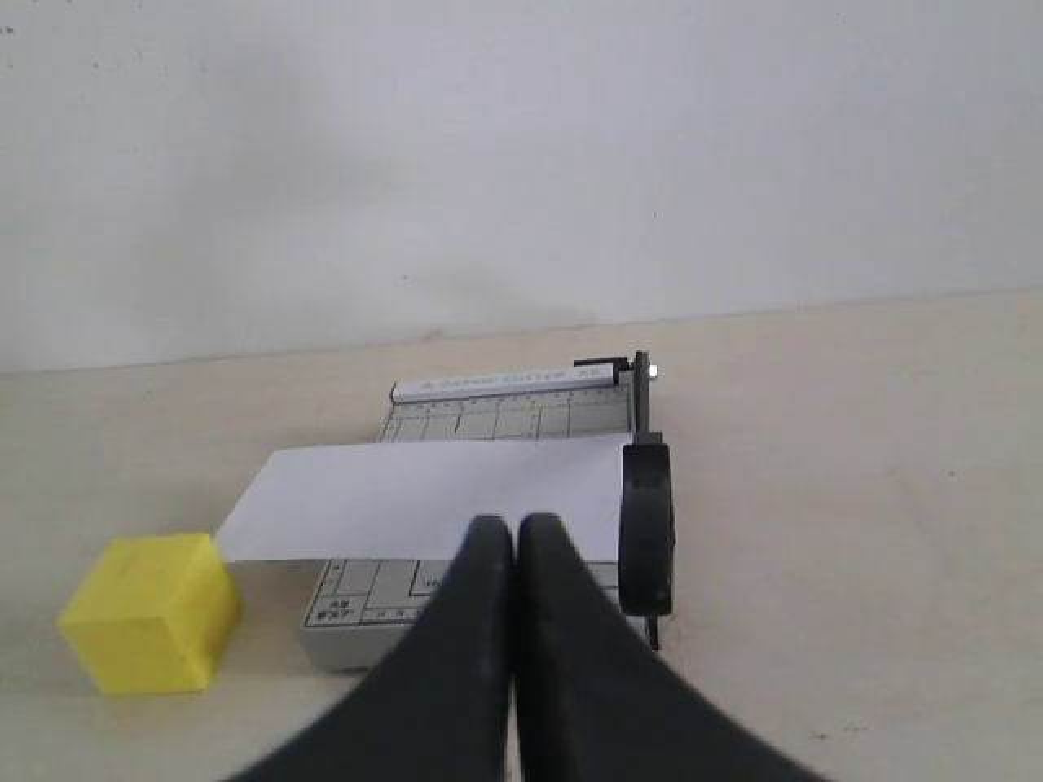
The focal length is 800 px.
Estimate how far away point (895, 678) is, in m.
0.379
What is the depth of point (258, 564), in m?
0.526
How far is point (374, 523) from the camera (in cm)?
48.1
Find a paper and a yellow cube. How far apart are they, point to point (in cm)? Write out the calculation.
Paper: at (382, 500), depth ≈ 49.9 cm
Yellow cube: at (150, 618), depth ≈ 41.5 cm
Difference across the image ≈ 11.3 cm
Depth difference = 49.9 − 41.5 = 8.4 cm
Total distance = √(difference across the image² + depth difference²) = √(11.3² + 8.4²) = 14.1 cm
